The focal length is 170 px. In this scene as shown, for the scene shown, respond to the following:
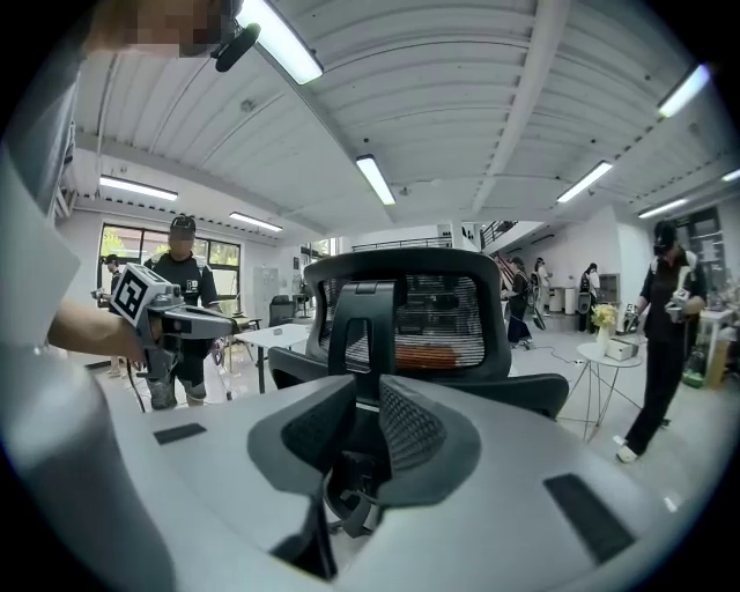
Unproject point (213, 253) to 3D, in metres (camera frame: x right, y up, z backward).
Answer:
(-4.196, 1.054, -3.670)

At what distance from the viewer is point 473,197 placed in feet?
9.775

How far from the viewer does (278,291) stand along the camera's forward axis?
16.524ft

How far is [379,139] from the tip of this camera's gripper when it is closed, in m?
2.469

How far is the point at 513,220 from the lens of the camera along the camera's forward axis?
3180 mm

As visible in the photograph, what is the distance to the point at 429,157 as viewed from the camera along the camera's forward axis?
1990 mm

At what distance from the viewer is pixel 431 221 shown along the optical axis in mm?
3820

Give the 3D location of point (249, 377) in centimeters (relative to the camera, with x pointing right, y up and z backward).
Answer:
(-198.9, -138.6, -236.2)

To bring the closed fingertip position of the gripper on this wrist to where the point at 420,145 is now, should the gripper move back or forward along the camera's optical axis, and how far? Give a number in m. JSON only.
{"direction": "forward", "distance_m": 1.655}

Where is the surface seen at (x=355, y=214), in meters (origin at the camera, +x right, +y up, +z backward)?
(-0.351, 1.862, -3.904)

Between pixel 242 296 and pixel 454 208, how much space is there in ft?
20.044

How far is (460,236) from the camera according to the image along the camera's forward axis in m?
3.517

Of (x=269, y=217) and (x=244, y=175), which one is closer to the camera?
(x=244, y=175)

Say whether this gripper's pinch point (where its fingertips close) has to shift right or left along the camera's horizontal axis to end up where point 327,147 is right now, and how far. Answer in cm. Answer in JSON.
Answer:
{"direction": "left", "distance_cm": 52.7}

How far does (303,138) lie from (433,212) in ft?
10.443

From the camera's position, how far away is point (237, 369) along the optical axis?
2.549 metres

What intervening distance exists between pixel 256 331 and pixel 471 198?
425.5cm

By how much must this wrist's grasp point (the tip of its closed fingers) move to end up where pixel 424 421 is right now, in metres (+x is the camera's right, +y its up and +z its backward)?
(0.031, -0.003, 0.043)

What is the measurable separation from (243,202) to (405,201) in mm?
3116

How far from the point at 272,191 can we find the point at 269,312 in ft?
7.074

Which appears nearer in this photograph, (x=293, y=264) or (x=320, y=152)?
(x=320, y=152)

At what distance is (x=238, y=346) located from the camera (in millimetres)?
3557

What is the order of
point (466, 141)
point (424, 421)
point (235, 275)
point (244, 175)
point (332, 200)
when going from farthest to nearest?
point (235, 275), point (332, 200), point (244, 175), point (466, 141), point (424, 421)

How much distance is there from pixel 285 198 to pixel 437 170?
273.5cm

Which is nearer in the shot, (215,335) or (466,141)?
(215,335)

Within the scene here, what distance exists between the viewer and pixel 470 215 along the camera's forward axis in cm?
347.3

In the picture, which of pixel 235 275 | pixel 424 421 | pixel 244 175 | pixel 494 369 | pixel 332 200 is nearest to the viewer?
pixel 424 421
